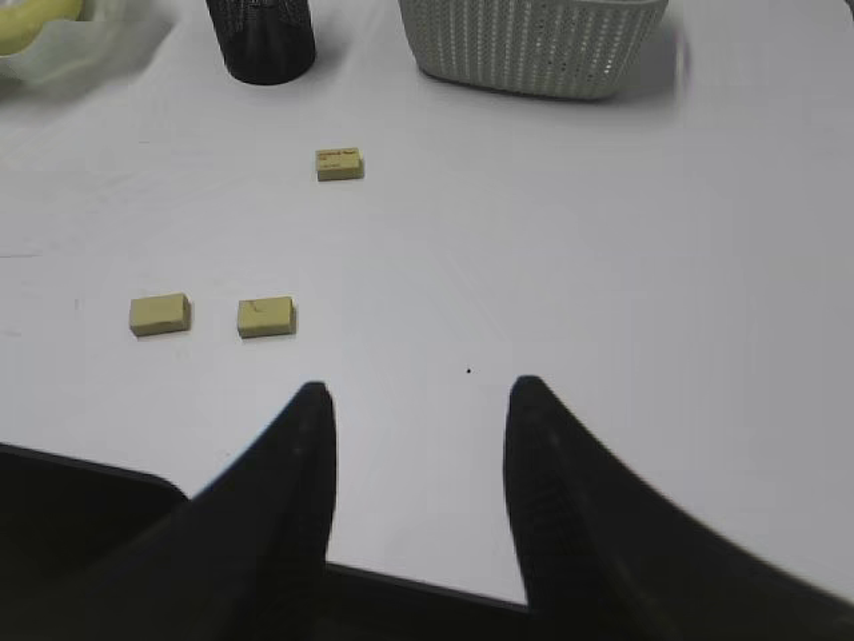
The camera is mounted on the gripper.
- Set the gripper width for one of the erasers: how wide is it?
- Around 2.3 centimetres.
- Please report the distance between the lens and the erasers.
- Around 38.4 centimetres.
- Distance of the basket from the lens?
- Around 46.6 centimetres.
